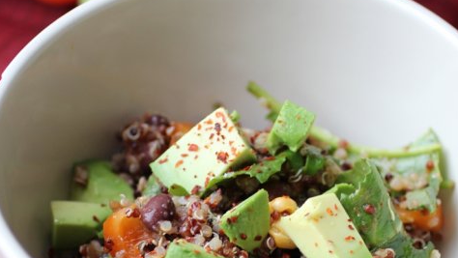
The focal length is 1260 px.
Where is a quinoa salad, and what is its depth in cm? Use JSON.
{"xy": [249, 227], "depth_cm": 29.9}
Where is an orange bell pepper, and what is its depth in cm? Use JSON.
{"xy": [128, 243], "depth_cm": 30.5}
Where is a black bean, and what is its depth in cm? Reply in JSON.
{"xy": [157, 211], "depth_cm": 30.5}
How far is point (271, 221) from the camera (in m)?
0.304
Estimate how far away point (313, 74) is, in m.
0.357
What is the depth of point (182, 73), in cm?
35.7
